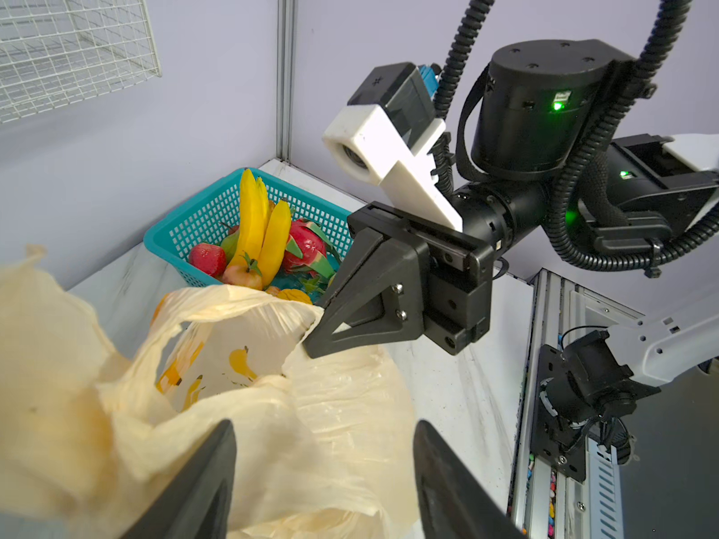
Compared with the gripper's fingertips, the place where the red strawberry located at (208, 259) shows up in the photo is higher.
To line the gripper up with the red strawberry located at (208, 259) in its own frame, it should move 18 centimetres left and 12 centimetres down.
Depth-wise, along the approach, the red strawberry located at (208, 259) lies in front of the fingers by 37 centimetres.
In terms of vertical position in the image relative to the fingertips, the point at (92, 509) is further down.
